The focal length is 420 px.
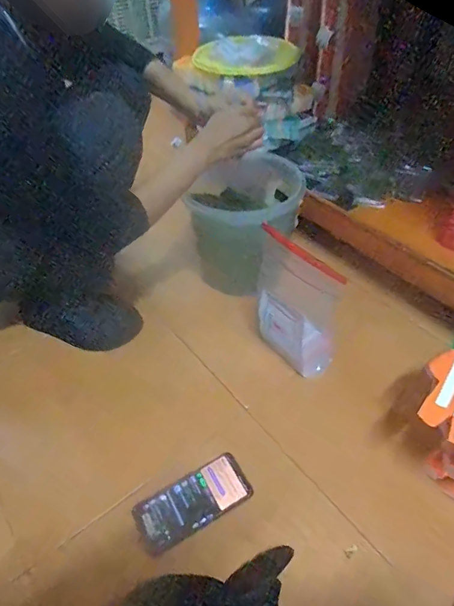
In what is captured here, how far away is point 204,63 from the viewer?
3.398 feet

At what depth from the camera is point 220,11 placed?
1.394 metres

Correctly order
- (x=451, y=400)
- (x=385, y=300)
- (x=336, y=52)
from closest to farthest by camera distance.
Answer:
(x=451, y=400)
(x=385, y=300)
(x=336, y=52)

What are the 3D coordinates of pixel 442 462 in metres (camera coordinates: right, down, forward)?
(0.341, 0.252, 0.670)

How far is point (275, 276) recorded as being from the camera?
0.994 metres

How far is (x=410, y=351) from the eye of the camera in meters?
0.888

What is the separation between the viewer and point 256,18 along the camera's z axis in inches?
56.05

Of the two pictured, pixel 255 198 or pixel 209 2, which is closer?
pixel 255 198

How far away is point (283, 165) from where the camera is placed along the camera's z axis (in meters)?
0.928

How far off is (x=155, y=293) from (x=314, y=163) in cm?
51.7

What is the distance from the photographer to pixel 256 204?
0.949 meters

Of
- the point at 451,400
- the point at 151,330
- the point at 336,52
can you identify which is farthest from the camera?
the point at 336,52

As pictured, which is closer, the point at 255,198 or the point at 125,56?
the point at 125,56

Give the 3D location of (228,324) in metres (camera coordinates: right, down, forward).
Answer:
(0.004, 0.052, 1.024)

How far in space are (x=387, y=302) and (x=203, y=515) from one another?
58.0cm

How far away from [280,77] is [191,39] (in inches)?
12.06

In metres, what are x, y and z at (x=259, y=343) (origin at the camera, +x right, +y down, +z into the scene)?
(0.077, 0.097, 1.013)

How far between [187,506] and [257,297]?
50.8cm

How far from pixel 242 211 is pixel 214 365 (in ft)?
1.202

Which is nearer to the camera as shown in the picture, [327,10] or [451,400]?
[451,400]

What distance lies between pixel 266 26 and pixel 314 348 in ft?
3.731

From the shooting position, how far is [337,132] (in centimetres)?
110.5

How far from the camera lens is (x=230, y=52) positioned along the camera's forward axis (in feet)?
3.542
